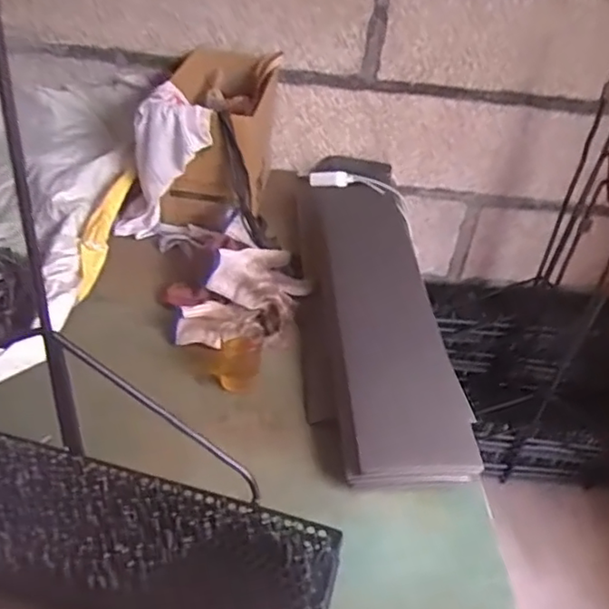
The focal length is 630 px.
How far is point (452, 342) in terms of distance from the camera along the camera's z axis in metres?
1.53

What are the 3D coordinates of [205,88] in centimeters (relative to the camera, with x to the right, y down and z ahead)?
(-19.3, -41.9, 121.8)

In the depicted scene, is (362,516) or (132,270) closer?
(362,516)

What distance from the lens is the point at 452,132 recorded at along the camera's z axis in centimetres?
135.3

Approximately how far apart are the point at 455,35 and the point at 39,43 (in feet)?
2.78

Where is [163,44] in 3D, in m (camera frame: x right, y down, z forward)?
(-0.312, -0.574, 1.388)

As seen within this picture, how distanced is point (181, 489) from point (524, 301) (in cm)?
103.5

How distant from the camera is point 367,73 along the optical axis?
1268 mm

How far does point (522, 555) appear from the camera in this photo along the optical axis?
1347 millimetres

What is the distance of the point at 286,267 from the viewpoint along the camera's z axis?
3.468 feet

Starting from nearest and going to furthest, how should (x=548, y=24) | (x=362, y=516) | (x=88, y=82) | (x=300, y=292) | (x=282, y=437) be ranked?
(x=362, y=516) → (x=282, y=437) → (x=300, y=292) → (x=548, y=24) → (x=88, y=82)

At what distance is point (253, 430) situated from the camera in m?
0.83

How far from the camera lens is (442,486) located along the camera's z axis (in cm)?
75.5

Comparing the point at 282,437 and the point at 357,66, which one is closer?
the point at 282,437

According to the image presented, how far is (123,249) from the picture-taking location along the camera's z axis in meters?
1.14

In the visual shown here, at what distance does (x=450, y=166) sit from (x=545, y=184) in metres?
0.22

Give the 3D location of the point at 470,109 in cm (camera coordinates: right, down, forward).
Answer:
(34.7, -40.7, 130.8)

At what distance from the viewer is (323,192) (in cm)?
128.3

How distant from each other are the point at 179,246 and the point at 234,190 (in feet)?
0.48

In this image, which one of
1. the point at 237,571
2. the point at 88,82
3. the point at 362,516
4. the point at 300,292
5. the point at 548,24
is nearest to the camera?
the point at 237,571

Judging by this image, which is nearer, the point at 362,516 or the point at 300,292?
the point at 362,516

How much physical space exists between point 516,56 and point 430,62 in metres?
0.17

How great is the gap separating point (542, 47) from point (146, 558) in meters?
1.15
